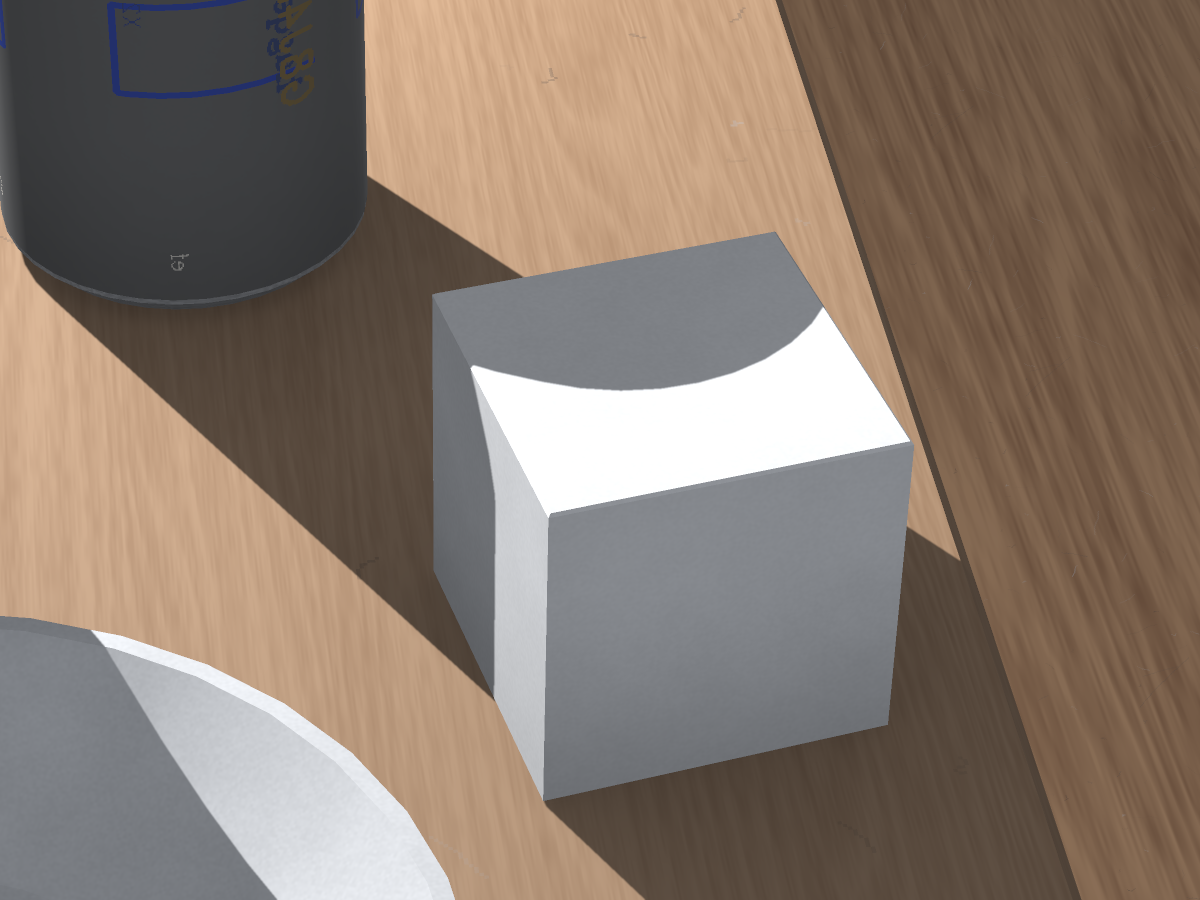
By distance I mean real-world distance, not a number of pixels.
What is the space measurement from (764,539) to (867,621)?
0.089ft

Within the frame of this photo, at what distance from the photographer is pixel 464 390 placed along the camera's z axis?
57.7 centimetres

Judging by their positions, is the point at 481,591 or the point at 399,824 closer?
the point at 399,824

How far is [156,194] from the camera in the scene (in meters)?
0.654

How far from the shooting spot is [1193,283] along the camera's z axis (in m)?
2.306

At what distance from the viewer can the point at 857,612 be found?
0.576 meters

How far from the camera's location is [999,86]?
2.471m

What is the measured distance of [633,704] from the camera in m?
0.572

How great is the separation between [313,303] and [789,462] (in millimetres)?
148

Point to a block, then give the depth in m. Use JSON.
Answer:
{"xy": [666, 511], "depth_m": 0.550}

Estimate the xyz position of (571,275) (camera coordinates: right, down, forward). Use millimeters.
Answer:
(-4, -27, 589)

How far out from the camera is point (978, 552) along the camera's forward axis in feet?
6.901

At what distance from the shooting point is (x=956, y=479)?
7.064 feet

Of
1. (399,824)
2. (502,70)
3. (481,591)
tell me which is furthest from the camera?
(502,70)

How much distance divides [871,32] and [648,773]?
197.2cm

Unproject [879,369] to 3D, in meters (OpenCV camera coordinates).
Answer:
(0.049, -0.014, 0.665)

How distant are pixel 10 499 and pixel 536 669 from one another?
0.112m

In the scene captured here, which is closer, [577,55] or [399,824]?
[399,824]
